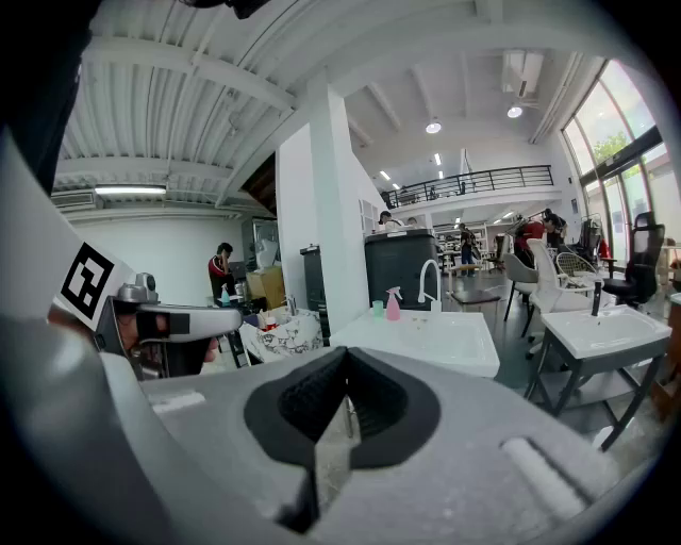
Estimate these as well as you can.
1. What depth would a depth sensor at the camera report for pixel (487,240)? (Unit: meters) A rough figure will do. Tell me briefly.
Close to 4.7 m.
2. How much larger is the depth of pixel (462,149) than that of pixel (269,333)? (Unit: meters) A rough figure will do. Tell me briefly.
Something like 3.5 m.
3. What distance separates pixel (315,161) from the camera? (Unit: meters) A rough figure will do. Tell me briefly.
The depth is 1.0 m.
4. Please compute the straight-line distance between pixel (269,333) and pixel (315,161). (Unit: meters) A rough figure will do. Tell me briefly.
1.2 m or so.
